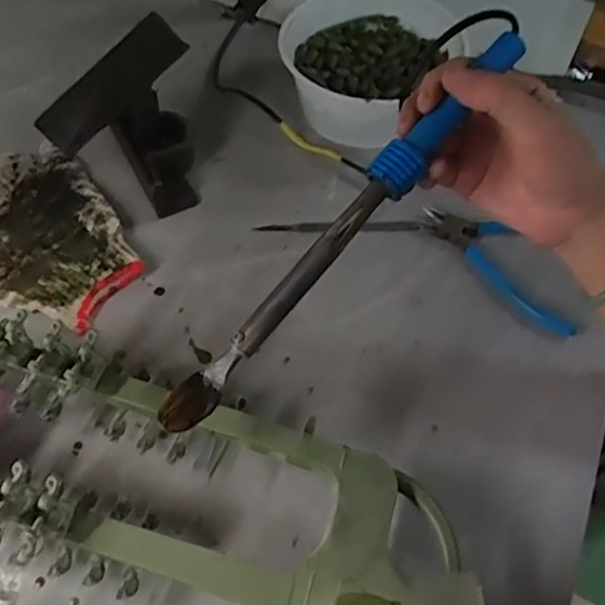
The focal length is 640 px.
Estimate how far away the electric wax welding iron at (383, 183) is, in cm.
35.0
